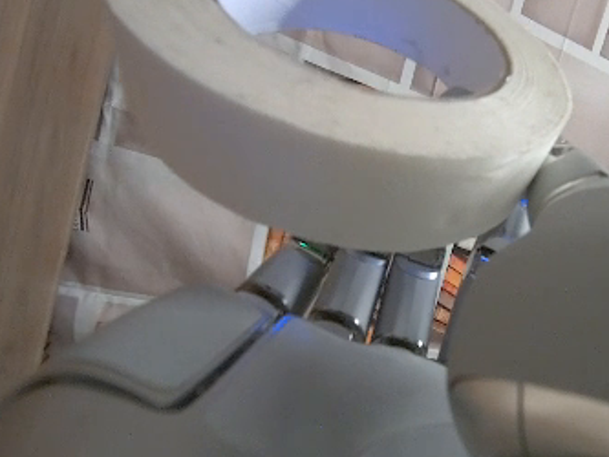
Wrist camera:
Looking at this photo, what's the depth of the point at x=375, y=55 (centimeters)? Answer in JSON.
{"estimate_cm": 59.3}
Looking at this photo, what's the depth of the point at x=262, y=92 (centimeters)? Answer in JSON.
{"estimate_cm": 7.7}
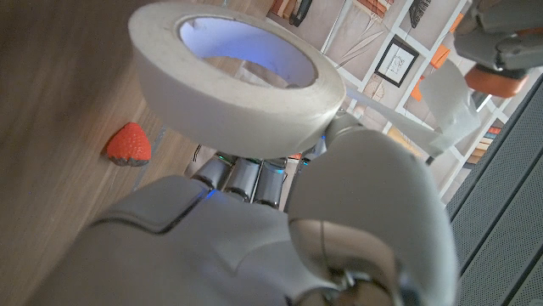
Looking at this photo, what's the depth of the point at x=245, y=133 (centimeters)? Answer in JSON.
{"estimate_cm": 7.8}
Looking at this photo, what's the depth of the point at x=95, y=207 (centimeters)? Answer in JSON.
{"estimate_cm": 25.5}
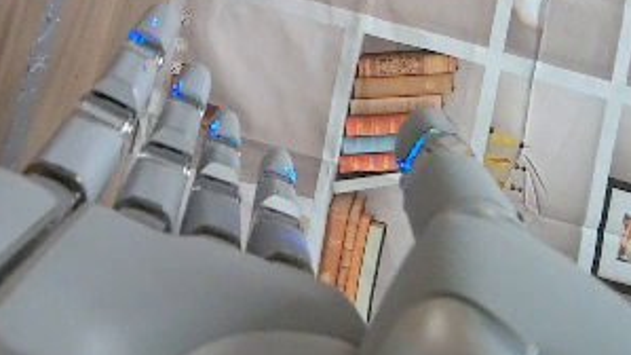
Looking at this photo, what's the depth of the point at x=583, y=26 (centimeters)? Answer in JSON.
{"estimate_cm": 55.7}
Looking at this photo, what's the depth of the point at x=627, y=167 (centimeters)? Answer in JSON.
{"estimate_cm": 57.9}
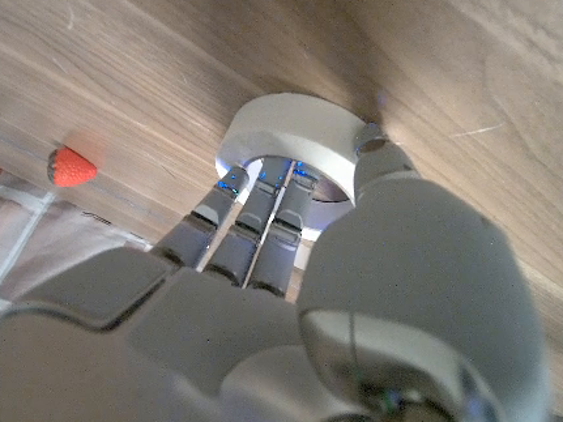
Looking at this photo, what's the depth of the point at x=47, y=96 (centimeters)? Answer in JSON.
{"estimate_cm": 14.7}
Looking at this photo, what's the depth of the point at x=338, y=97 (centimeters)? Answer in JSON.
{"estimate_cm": 9.3}
